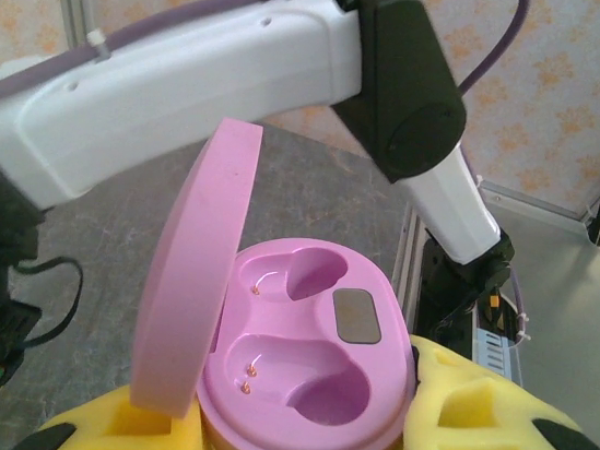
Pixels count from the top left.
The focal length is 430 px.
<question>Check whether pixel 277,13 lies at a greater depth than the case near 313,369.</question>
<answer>yes</answer>
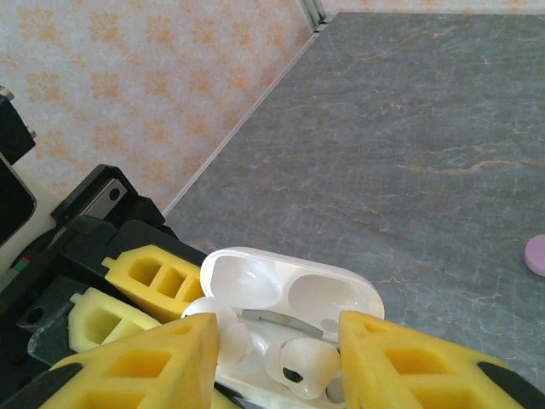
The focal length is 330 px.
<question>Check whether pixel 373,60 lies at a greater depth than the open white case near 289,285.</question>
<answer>yes</answer>
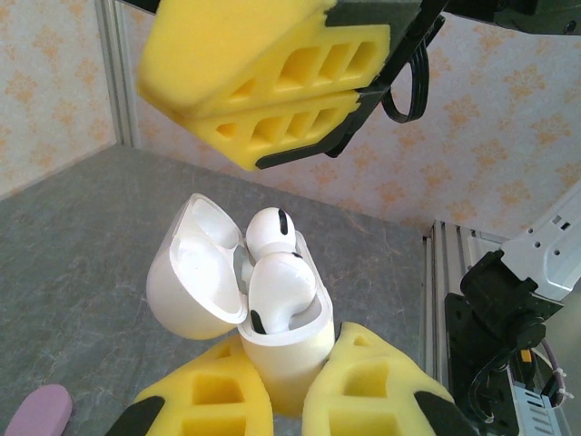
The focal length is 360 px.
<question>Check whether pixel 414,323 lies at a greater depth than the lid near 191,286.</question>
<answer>yes</answer>
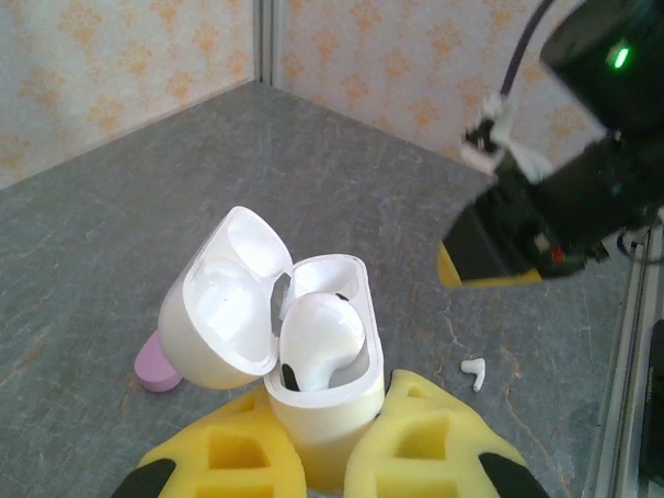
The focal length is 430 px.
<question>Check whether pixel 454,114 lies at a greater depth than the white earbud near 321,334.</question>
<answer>yes</answer>
